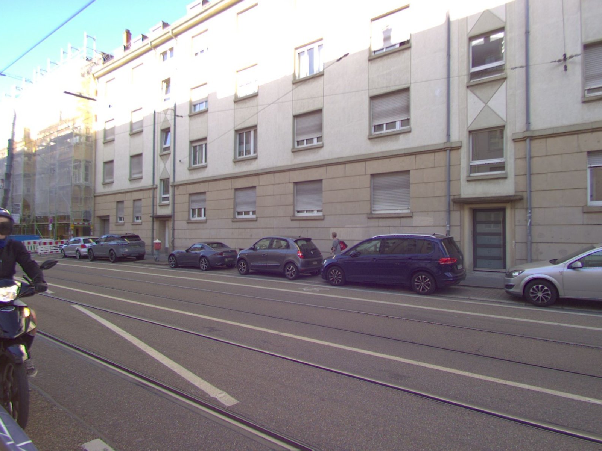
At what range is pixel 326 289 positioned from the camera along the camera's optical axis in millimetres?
11271

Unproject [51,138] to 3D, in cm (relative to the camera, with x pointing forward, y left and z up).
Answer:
(3200, 2163, 731)

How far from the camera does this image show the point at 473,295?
10.2 m

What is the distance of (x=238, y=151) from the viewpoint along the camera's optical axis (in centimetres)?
2097

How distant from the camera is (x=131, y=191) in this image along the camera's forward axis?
27.1m

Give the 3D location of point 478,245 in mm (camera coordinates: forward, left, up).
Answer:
(13686, -6375, -701)

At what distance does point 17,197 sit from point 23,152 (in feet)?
14.7

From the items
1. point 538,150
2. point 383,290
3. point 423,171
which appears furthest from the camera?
point 423,171

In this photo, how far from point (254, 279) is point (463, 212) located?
7914 mm

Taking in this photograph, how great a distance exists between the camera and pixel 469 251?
13395mm

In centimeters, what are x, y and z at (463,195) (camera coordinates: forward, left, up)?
(1357, -581, 103)

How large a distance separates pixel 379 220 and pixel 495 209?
4183 mm

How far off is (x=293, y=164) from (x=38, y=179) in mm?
27962

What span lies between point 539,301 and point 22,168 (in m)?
43.2

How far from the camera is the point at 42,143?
33264mm

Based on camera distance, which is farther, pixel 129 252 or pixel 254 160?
pixel 129 252

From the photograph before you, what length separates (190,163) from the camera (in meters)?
23.3

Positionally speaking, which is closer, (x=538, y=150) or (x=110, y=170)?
(x=538, y=150)

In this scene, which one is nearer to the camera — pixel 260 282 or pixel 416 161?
pixel 260 282

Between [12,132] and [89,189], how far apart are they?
1496 centimetres

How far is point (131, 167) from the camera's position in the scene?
27.7m

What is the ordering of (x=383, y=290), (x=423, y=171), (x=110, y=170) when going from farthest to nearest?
(x=110, y=170), (x=423, y=171), (x=383, y=290)

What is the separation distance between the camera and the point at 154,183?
25546mm
